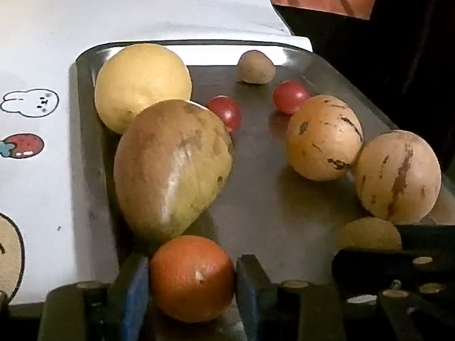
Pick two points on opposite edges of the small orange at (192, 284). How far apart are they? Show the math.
Actual size ≈ 3.1 cm
Opposite edges: (192, 236), (192, 322)
Size in the image = 322 - 236 = 86 px
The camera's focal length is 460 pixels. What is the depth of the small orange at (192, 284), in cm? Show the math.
Depth = focal length × actual size / size in the image = 460 × 3.1 / 86 = 16.6 cm
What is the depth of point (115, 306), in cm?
10.7
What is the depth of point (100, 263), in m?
0.172
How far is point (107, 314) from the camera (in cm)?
10.4
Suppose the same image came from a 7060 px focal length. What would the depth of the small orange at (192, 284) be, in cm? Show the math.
Depth = focal length × actual size / size in the image = 7060 × 3.1 / 86 = 254.5 cm
